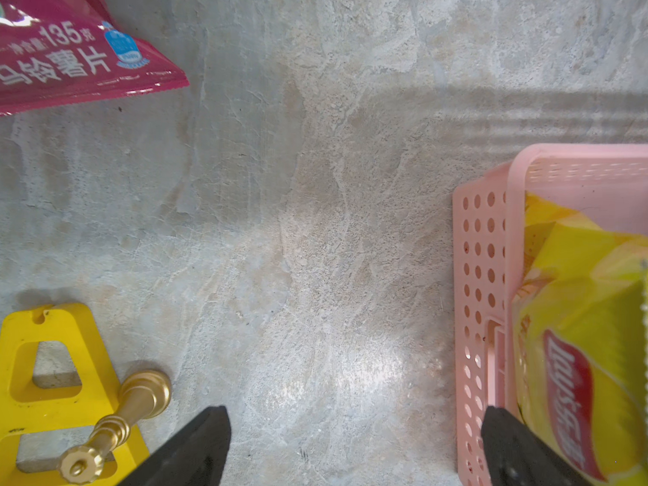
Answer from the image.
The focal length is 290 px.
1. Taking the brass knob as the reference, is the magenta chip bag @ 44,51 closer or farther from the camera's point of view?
closer
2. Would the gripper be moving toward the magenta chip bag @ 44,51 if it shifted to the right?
No
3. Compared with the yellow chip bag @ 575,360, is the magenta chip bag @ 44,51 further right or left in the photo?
left
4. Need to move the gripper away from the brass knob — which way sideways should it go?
right
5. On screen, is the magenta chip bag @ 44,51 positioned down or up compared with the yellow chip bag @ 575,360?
up
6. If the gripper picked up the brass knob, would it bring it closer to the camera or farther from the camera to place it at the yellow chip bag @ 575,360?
closer
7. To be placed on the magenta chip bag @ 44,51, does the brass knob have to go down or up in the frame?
up
